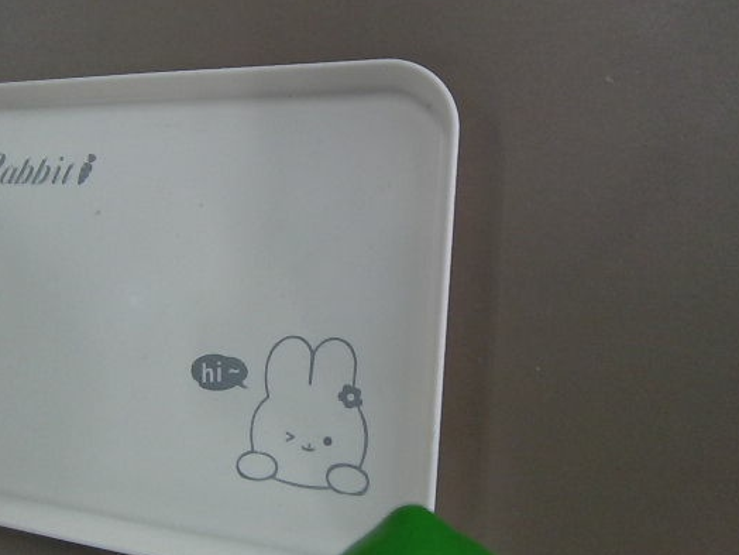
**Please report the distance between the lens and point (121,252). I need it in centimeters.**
32.1

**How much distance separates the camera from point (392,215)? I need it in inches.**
11.2

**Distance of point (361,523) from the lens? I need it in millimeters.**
266

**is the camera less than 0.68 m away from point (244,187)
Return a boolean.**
true

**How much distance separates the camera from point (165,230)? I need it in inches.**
12.4

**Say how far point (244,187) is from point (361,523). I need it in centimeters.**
15.8

